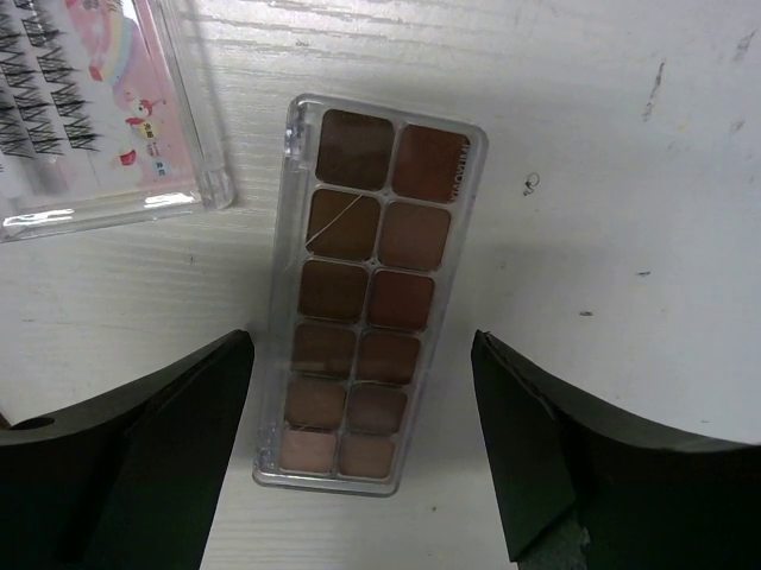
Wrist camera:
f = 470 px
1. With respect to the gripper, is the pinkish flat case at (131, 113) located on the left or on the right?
left
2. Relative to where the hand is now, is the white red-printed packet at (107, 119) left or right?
left
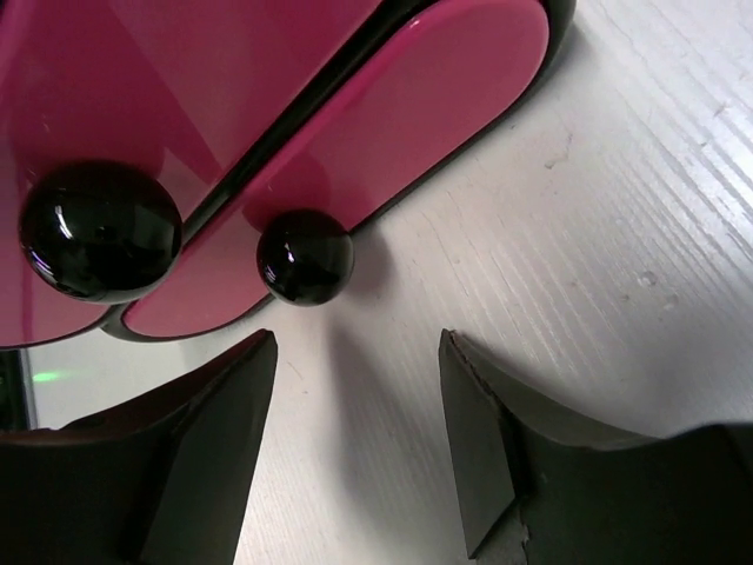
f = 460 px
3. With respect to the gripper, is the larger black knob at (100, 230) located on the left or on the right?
left
